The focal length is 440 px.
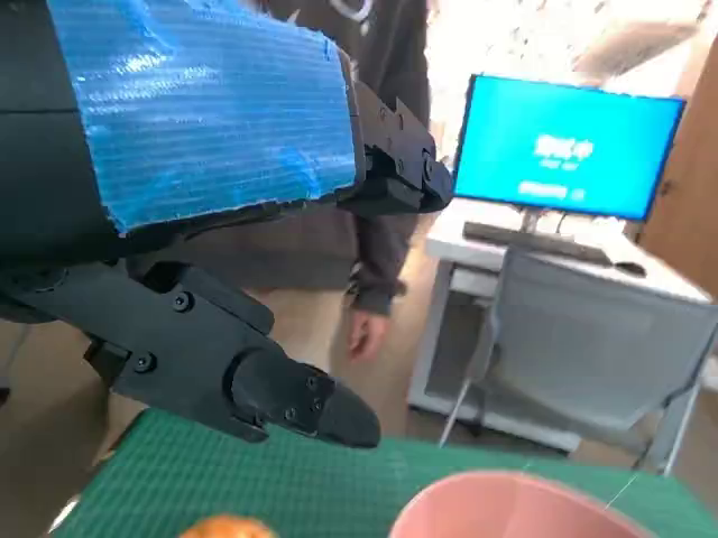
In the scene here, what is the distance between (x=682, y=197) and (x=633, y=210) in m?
2.699

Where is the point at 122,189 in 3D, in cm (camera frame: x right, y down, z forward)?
(-3.0, -1.0, 5.5)

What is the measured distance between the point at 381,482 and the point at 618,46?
5179 millimetres

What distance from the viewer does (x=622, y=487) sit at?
0.454 m

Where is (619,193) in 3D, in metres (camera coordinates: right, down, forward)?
(0.731, -0.219, 1.216)

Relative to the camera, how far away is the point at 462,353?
146.4 cm

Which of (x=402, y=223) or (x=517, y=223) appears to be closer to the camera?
(x=402, y=223)

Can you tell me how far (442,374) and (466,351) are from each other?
0.428 feet

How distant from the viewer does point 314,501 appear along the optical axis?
374 mm

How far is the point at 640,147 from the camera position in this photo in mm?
1182

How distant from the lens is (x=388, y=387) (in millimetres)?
1714

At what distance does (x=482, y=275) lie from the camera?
1153 mm

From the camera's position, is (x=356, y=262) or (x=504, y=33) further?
(x=504, y=33)

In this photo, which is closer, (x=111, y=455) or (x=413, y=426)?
(x=111, y=455)

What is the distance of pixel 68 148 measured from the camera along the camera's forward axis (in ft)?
0.169

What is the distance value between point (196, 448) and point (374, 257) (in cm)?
36.8

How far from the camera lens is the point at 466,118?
1.143m
